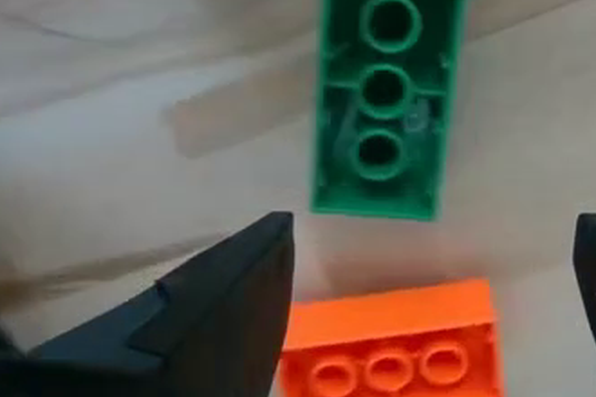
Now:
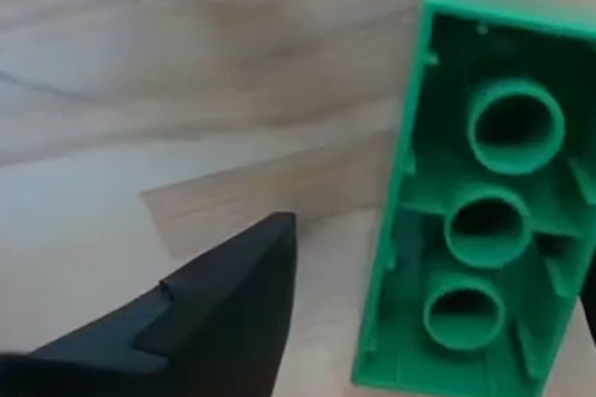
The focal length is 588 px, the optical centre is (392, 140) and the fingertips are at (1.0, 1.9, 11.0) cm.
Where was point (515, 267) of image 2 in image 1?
[408, 120]
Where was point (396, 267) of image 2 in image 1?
[331, 125]
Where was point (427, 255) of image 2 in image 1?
[352, 119]
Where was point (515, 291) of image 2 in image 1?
[411, 137]
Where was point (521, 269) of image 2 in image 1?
[414, 124]
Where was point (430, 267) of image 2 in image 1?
[353, 125]
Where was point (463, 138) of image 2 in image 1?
[358, 32]
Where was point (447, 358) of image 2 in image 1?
[372, 188]
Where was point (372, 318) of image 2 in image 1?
[320, 161]
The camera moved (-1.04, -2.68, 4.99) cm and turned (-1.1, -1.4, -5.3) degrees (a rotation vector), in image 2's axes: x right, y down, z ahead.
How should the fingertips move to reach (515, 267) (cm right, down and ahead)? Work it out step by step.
Same point in image 1: (408, 120)
Lens distortion: small
Without the rotation = (408, 120) rotated by (1.1, 1.4, 5.3) degrees = (425, 111)
Disparity in y = 111 − 267 = -156 px
Pixels from centre = 111 − 140 = -29 px
Depth = (focal length × move down − pixels from centre × move ahead) / disparity = (588 × (-2.68) − (-29) × 4.99) / (-156) = (-1575.84 − (-144.71)) / (-156) = -1431.13 / (-156) = 9.2 cm
Right of the camera = (x − centre x) × depth / focal length = (515 − 392) × 9.2 / 588 = 1.9 cm
Down from the camera = (y − centre y) × depth / focal length = (267 − 140) × 9.2 / 588 = 2.0 cm
From the fingertips = (right, down, depth) − fingertips = (1.9, 2.0, 9.2) − (1.0, 1.9, 11.0) = (0.9, 0.1, -1.8) cm
Between the fingers? yes
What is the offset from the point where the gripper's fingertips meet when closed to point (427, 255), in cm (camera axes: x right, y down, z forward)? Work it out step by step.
Same point in image 1: (352, 119)
Lens distortion: small
Without the rotation = (352, 119) rotated by (1.1, 1.4, 5.3) degrees = (369, 105)
Disparity in y = 105 − 255 = -150 px
Pixels from centre = 105 − 140 = -35 px
Depth = (focal length × move down − pixels from centre × move ahead) / disparity = (588 × (-2.68) − (-35) × 4.99) / (-150) = (-1575.84 − (-174.65)) / (-150) = -1401.19 / (-150) = 9.3 cm
Right of the camera = (x − centre x) × depth / focal length = (427 − 392) × 9.3 / 588 = 0.6 cm
Down from the camera = (y − centre y) × depth / focal length = (255 − 140) × 9.3 / 588 = 1.8 cm
From the fingertips = (right, down, depth) − fingertips = (0.6, 1.8, 9.3) − (1.0, 1.9, 11.0) = (-0.4, -0.1, -1.7) cm
Between the fingers? yes
